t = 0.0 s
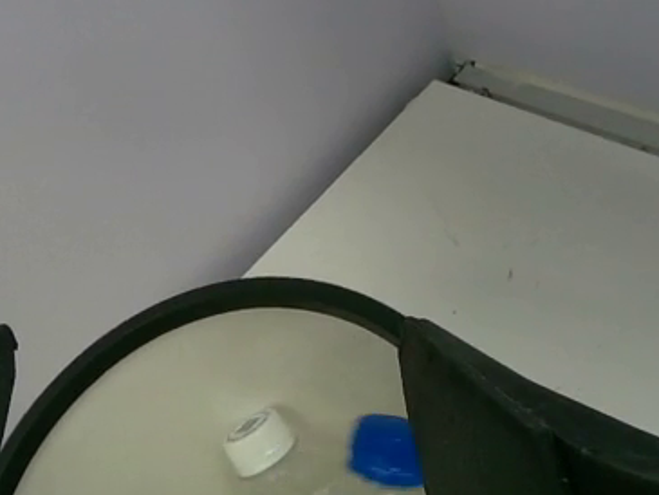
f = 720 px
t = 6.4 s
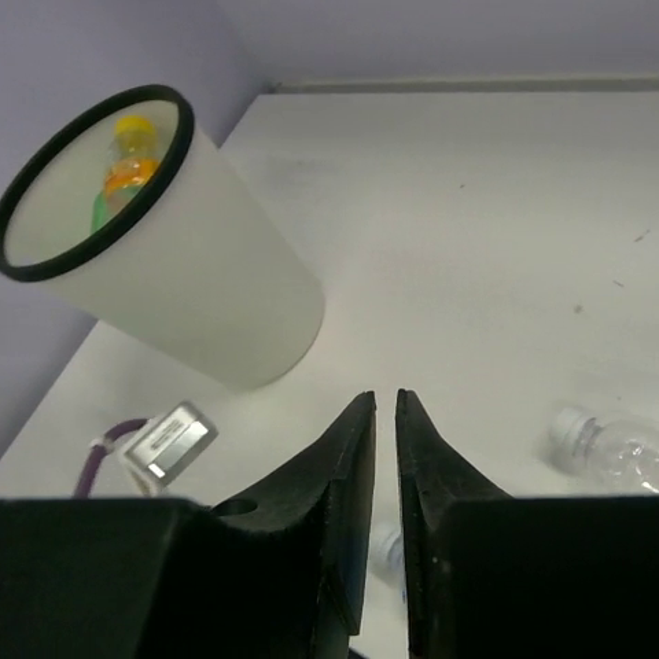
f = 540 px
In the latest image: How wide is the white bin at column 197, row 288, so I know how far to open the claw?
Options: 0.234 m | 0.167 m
0.167 m
